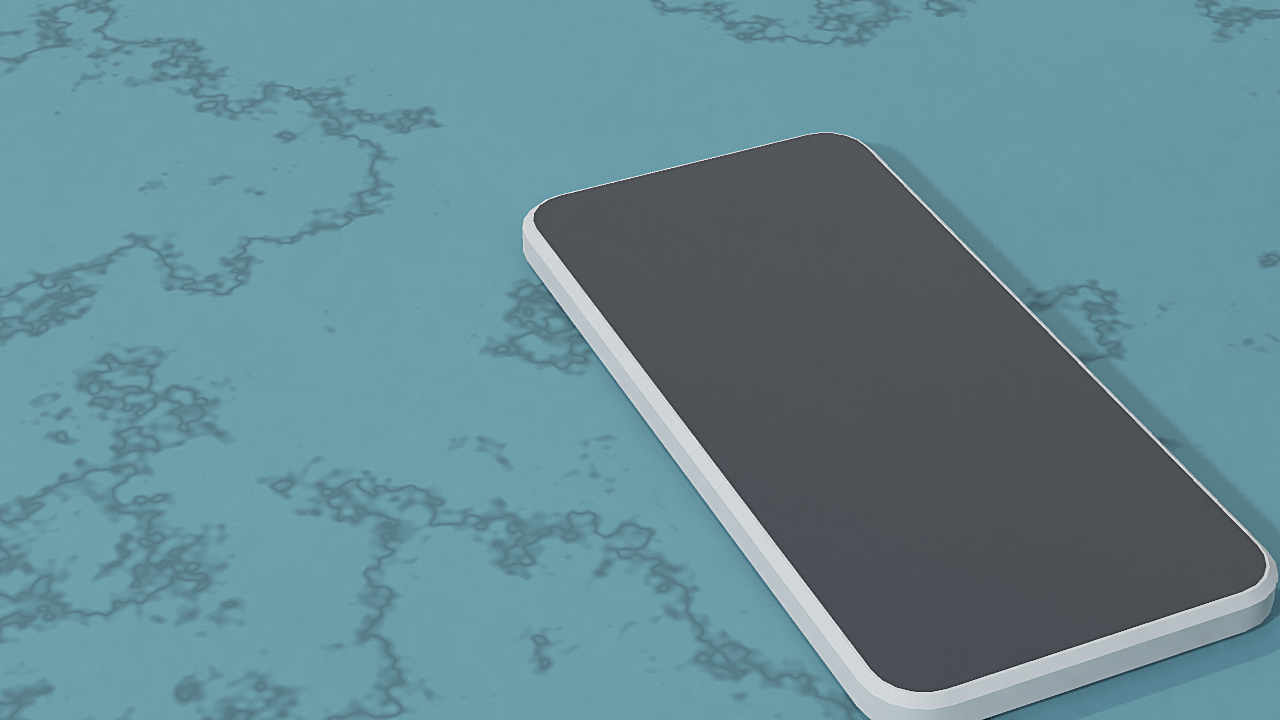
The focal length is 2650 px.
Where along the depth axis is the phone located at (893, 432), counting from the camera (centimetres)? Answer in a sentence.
It's roughly 43.3 centimeters from the lens.
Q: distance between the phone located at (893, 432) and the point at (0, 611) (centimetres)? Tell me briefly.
Approximately 14.5 centimeters.
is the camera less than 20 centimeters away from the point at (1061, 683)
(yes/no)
no
